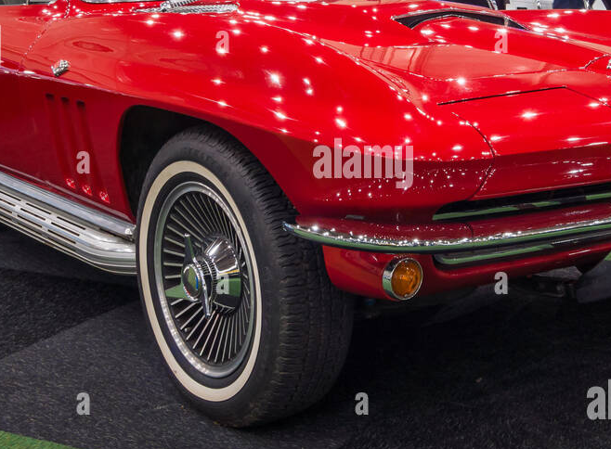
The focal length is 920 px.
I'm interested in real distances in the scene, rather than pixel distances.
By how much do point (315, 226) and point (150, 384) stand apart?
866 millimetres

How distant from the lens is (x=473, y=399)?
7.51 feet

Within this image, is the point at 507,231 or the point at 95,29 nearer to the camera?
the point at 507,231

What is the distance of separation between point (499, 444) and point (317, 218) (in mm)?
690

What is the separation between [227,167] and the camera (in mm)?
1986

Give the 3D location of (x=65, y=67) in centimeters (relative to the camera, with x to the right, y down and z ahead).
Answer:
(-66, -44, 258)

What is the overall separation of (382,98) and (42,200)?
1484 millimetres

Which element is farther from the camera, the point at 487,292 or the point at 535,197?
the point at 487,292

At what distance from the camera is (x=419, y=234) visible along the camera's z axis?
1742 millimetres

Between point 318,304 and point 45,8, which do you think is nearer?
point 318,304

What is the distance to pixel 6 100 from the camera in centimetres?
299

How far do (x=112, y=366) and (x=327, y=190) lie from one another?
3.48 ft

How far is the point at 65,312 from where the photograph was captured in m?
3.01

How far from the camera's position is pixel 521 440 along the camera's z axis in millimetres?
2073

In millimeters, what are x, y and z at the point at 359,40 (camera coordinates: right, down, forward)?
(129, -435, 2158)

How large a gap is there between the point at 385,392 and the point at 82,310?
1.16 meters

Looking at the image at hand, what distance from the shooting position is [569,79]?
2.03 meters

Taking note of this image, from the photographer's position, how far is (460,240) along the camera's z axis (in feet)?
5.71

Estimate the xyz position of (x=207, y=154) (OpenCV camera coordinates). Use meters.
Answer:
(-0.21, -0.15, 2.04)

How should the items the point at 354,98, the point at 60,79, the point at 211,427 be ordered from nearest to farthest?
the point at 354,98
the point at 211,427
the point at 60,79

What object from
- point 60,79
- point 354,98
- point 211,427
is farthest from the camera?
point 60,79

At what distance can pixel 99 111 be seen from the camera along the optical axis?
2424mm

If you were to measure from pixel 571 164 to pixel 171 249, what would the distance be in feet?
3.41
